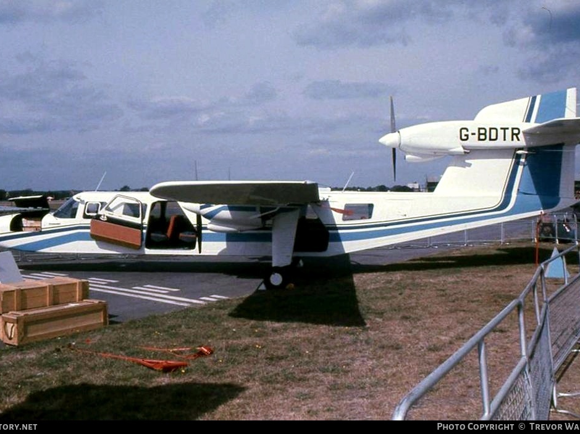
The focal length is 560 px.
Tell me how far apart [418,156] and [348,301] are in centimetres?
538

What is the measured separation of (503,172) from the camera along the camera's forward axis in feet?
48.2

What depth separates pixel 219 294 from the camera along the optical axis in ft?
41.4

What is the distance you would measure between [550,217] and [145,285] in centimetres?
1782

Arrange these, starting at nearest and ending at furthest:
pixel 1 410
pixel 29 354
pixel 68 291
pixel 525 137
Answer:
pixel 1 410, pixel 29 354, pixel 68 291, pixel 525 137

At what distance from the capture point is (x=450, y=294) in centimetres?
1164

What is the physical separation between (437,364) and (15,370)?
17.3ft

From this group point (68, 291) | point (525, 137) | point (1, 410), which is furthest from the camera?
point (525, 137)

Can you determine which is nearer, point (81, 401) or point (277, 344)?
point (81, 401)

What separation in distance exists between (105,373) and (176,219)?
27.2 feet

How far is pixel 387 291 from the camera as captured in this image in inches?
479

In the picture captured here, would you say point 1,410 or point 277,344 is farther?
point 277,344

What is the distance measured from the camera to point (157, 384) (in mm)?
6488

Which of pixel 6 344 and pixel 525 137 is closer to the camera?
pixel 6 344

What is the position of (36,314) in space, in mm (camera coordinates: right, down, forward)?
(-3799, 1465, 8341)

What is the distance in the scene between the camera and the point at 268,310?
10675mm

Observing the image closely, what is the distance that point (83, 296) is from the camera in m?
9.52

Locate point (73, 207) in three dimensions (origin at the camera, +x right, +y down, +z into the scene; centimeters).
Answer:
(-603, -27, 1551)

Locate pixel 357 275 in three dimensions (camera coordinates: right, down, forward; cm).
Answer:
(179, 155, 1480)

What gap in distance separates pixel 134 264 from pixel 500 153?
1126cm

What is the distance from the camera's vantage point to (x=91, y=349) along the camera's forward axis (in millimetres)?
7905

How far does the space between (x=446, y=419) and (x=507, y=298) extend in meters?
6.36

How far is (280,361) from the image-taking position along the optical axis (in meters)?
7.36
